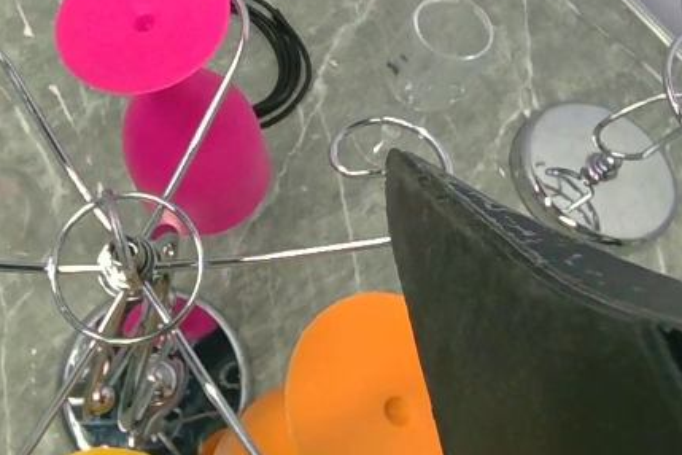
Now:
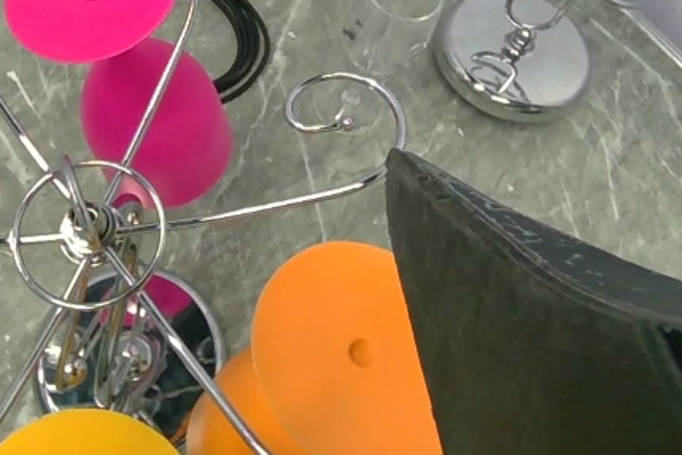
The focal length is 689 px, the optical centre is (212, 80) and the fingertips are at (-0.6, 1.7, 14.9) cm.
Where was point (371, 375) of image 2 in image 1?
[406, 434]
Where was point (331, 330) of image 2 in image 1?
[366, 384]
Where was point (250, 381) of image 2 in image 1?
[279, 429]
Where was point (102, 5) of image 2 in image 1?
[152, 37]
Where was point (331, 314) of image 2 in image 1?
[366, 367]
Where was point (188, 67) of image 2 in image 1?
[233, 101]
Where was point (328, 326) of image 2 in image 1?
[362, 380]
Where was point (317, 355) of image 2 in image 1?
[350, 409]
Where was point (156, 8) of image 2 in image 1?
[205, 44]
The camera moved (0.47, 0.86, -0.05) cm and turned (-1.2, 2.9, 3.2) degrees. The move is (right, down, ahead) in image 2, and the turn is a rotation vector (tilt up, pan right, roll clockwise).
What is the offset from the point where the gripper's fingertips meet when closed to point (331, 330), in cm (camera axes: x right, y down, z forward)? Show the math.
In image 1: (366, 384)
Lens distortion: small
Corrected for the turn = (366, 384) rotated by (1.2, -2.9, -3.2) degrees = (345, 356)
Shift in y = 356 - 330 = 26 px
Pixels from centre = 356 - 80 = 276 px
Depth = (focal length × move down - pixels from centre × move ahead) / shift = (689 × 0.86 - 276 × (-0.05)) / 26 = (592.54 - (-13.8)) / 26 = 606.34 / 26 = 23.3 cm
Right of the camera = (x - centre x) × depth / focal length = (331 - 212) × 23.3 / 689 = 4.0 cm
Down from the camera = (y - centre y) × depth / focal length = (330 - 80) × 23.3 / 689 = 8.5 cm
Offset = (right, down, depth) - fingertips = (4.0, 8.5, 23.3) - (-0.6, 1.7, 14.9) = (4.6, 6.8, 8.4) cm
If I closed now, would that point be between the fingertips? no
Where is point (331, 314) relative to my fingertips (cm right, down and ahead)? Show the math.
In image 1: (366, 367)
Lens distortion: small
Corrected for the turn = (366, 367) rotated by (1.2, -2.9, -3.2) degrees = (344, 339)
Shift in y = 339 - 314 = 25 px
Pixels from centre = 339 - 80 = 259 px
Depth = (focal length × move down - pixels from centre × move ahead) / shift = (689 × 0.86 - 259 × (-0.05)) / 25 = (592.54 - (-12.95)) / 25 = 605.49 / 25 = 24.2 cm
Right of the camera = (x - centre x) × depth / focal length = (331 - 212) × 24.2 / 689 = 4.2 cm
Down from the camera = (y - centre y) × depth / focal length = (314 - 80) × 24.2 / 689 = 8.2 cm
Offset = (right, down, depth) - fingertips = (4.2, 8.2, 24.2) - (-0.6, 1.7, 14.9) = (4.8, 6.5, 9.3) cm
If I closed now, would that point be between the fingertips? no
